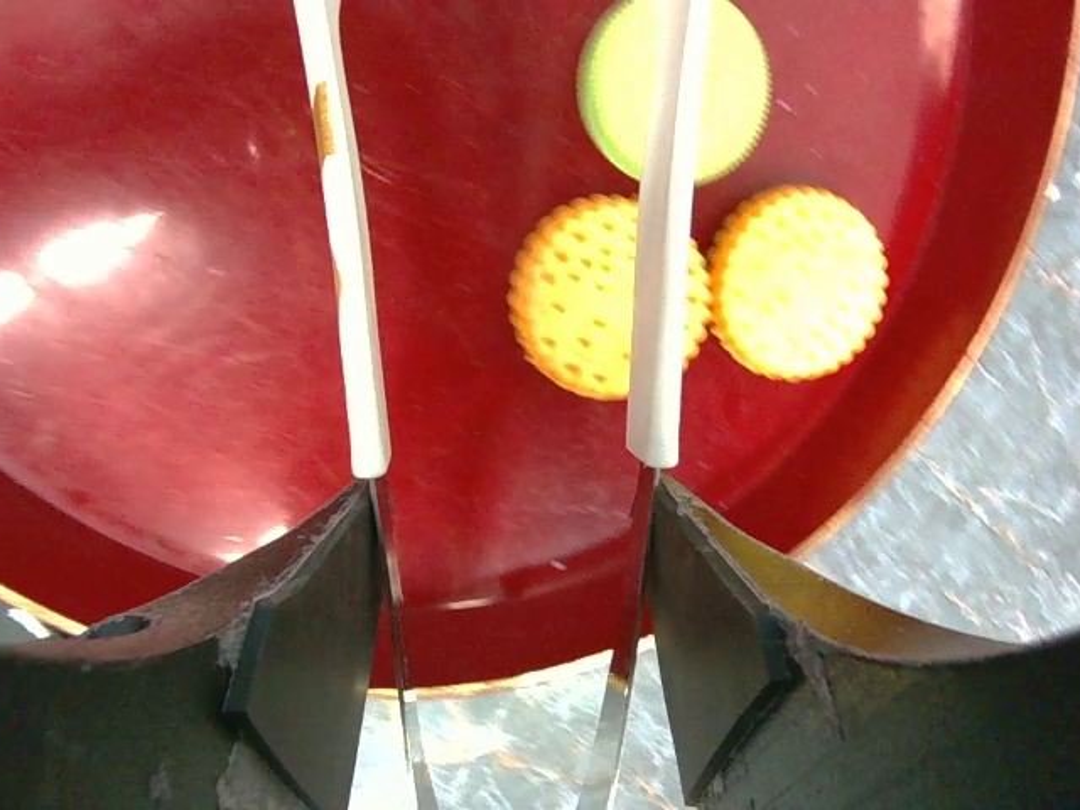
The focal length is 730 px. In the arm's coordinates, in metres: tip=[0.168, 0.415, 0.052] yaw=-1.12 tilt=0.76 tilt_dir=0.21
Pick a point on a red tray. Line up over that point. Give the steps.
Red tray: at (81, 421)
Going straight down, the gripper lands at: (483, 449)
Offset right in the image ≈ -0.093 m
Offset up in the image ≈ 0.010 m
Image right, in the arm's axes = (cos(yaw), sin(yaw)) = (cos(-1.12), sin(-1.12)) = (0.436, -0.900)
Image up, in the arm's axes = (-sin(yaw), cos(yaw)) = (0.900, 0.436)
Move = offset right × image right + offset up × image up = -0.093 × (0.436, -0.900) + 0.010 × (0.900, 0.436) = (-0.032, 0.088) m
New position = tip + move = (0.168, 0.415) + (-0.032, 0.088) = (0.136, 0.503) m
Distance to move = √((-0.032)² + 0.088²) = 0.094 m
Lined up to begin with (within 0.02 m)? 0.094 ≥ 0.02, so no
